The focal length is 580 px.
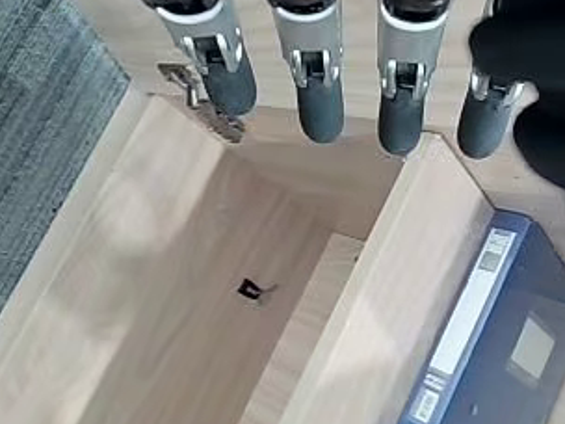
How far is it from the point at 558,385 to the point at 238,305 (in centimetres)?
41.1

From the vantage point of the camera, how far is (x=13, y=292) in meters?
0.660

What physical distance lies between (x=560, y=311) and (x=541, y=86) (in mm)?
534

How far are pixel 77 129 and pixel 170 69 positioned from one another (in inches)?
6.00

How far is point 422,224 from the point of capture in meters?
0.413

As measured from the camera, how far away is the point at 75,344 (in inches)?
25.64

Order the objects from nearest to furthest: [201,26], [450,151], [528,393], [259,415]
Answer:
1. [201,26]
2. [450,151]
3. [528,393]
4. [259,415]

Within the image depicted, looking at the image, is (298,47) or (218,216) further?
(218,216)

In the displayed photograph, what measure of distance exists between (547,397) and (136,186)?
1.616ft

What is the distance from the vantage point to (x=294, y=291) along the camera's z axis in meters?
0.835

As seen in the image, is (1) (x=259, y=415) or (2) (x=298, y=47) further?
(1) (x=259, y=415)

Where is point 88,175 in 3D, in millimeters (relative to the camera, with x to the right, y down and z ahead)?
(-206, -36, 673)

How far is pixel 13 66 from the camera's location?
0.634 metres

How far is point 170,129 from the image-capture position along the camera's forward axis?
0.679 metres

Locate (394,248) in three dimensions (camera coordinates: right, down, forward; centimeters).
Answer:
(7.9, 2.5, 39.9)

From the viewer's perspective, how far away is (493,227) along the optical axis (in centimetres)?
46.7

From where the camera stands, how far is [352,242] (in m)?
0.811

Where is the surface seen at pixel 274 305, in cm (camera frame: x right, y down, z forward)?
(-1.1, 13.3, 81.8)

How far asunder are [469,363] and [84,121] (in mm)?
487

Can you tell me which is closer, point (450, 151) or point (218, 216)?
point (450, 151)

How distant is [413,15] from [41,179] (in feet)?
1.975

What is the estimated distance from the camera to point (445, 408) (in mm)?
427

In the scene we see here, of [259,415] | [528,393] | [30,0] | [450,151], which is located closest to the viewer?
[450,151]
